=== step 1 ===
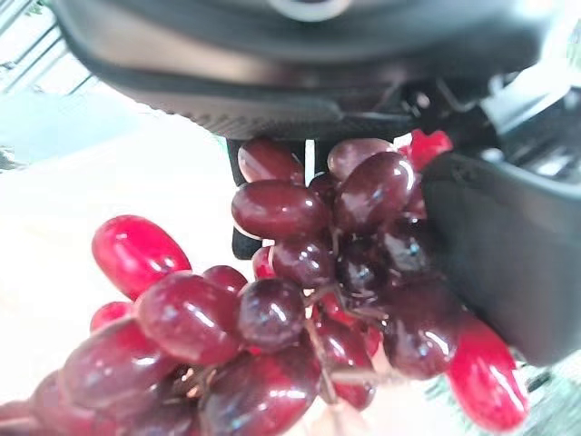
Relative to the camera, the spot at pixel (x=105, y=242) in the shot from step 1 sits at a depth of 3 inches.
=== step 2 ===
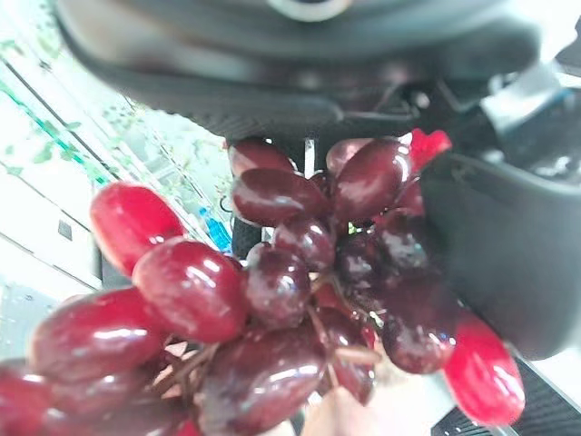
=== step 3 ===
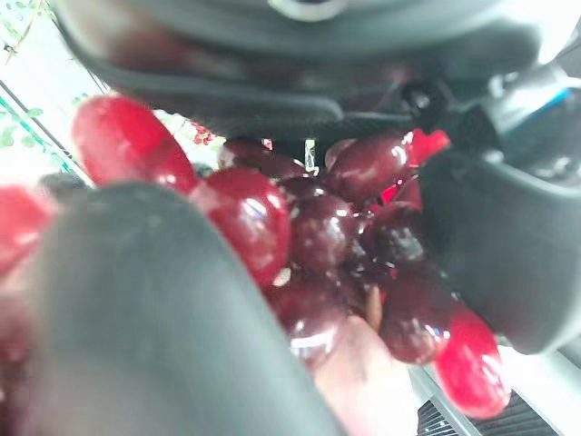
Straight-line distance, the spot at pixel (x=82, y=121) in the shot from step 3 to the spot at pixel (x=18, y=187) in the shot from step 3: 1 inch.
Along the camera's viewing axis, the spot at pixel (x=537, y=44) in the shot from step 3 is 2 inches out.
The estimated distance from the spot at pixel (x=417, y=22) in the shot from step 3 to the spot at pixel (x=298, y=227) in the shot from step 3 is 2 inches.
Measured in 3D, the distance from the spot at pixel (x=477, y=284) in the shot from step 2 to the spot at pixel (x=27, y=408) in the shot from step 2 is 4 inches.
